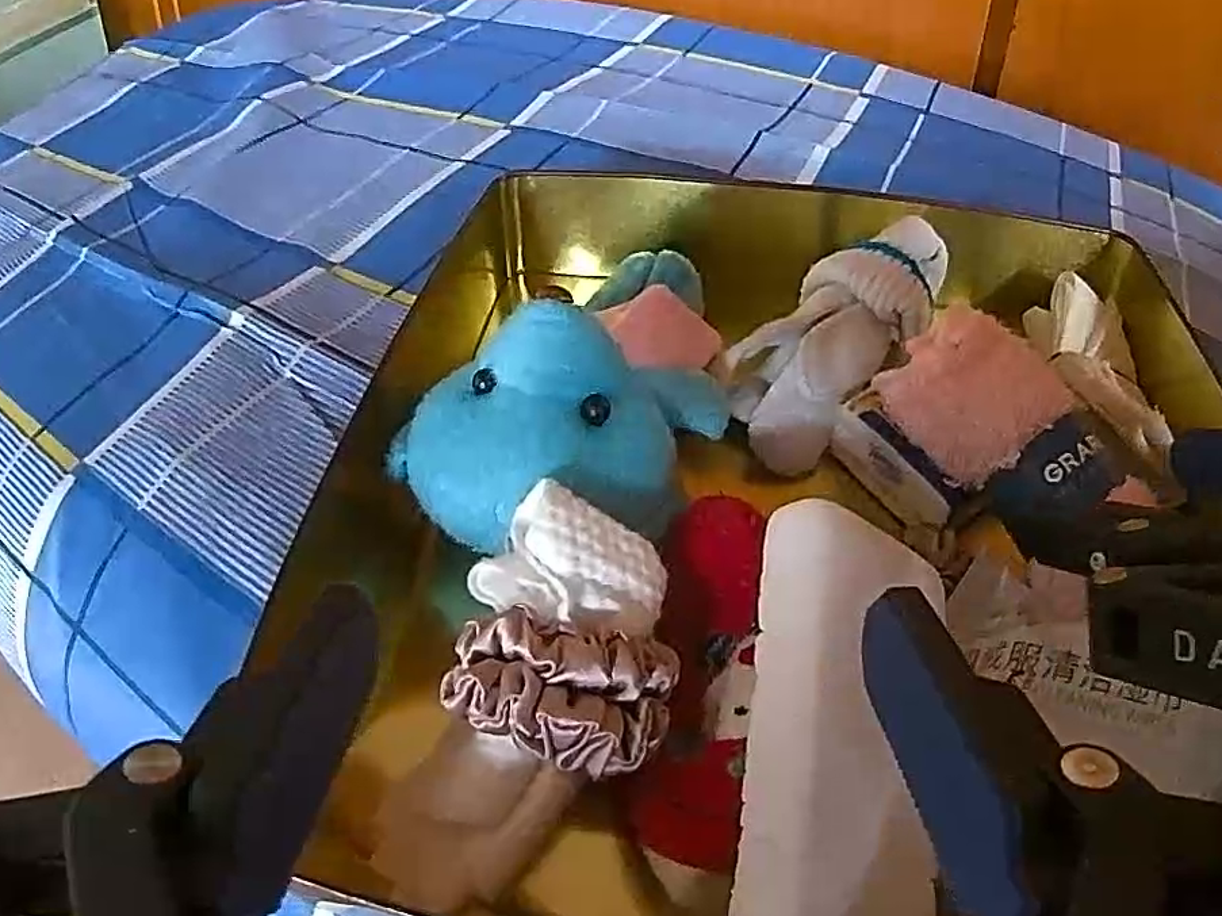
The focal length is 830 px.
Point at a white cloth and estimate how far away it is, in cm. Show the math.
Position in the image: (574, 566)
Edges: (509, 535), (652, 629)
Size in pixels = √((652 - 509)² + (629 - 535)²) = 171 px
Actual size ≈ 4.1 cm
Distance = focal length × actual size / size in pixels = 830 × 4.1 / 171 = 19.9 cm
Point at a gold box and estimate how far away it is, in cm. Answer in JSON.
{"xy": [544, 230], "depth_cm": 34.7}
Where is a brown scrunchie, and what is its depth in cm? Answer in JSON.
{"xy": [582, 701], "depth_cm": 16.8}
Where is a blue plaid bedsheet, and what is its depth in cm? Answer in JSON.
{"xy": [100, 347], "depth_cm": 32.0}
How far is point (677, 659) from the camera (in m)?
0.185
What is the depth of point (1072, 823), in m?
0.061
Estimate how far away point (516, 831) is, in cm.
16.5
